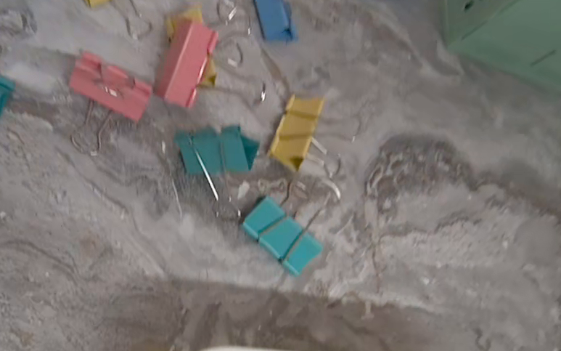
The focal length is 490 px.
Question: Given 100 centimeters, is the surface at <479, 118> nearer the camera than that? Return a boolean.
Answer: True

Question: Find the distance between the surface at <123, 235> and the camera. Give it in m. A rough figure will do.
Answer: It's 0.29 meters away.

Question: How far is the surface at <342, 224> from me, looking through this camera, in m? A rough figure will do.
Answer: The surface at <342, 224> sits about 0.37 meters away.

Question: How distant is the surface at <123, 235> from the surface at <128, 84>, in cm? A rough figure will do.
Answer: It's about 9 centimeters.

